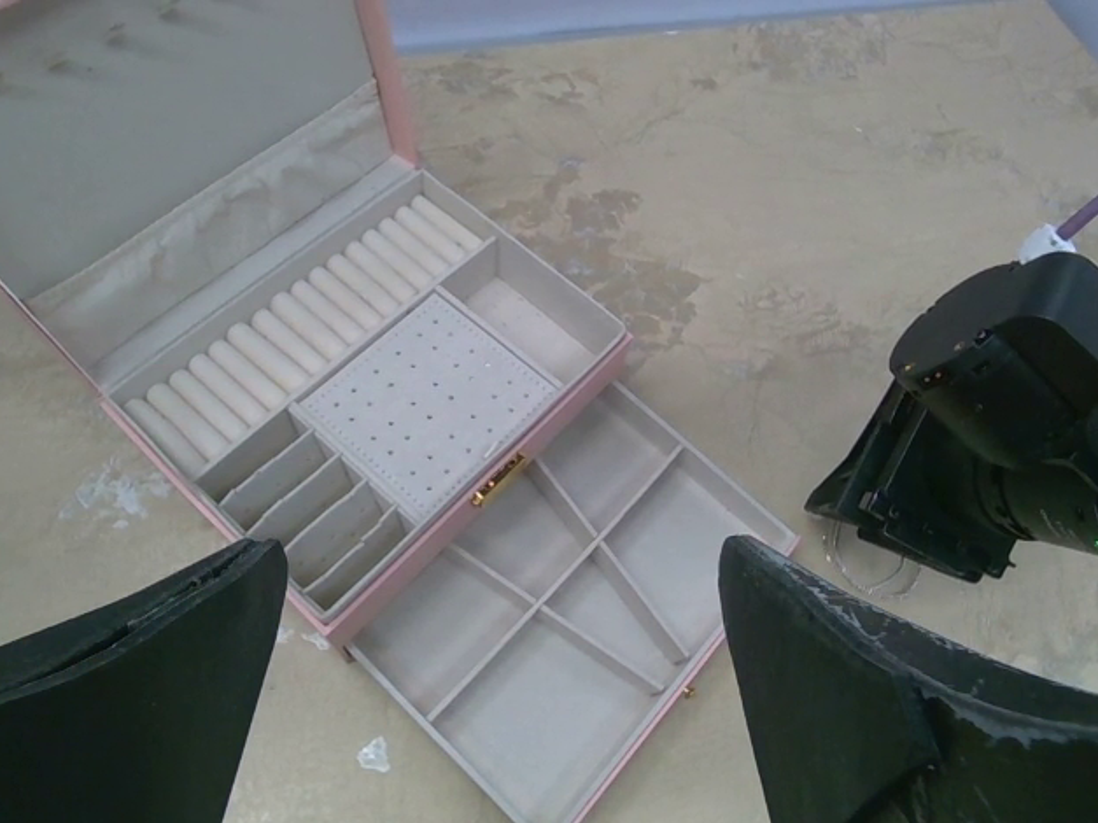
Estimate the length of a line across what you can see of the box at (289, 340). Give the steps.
Real size ≈ 22.7 cm
Endpoints: (158, 463), (450, 191)
Size in the image = sqrt((450 - 158)^2 + (463 - 191)^2) = 399 px
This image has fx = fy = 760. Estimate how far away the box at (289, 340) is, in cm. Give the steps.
Distance from the camera = focal length * real size / size in the image = 760 * 22.7 / 399 = 43.2 cm
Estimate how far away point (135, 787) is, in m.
0.09
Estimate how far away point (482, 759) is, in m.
0.39
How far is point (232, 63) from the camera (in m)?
0.35
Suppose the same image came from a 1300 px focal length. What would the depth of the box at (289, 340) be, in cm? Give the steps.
Distance from the camera = focal length * real size / size in the image = 1300 * 22.7 / 399 = 74.0 cm
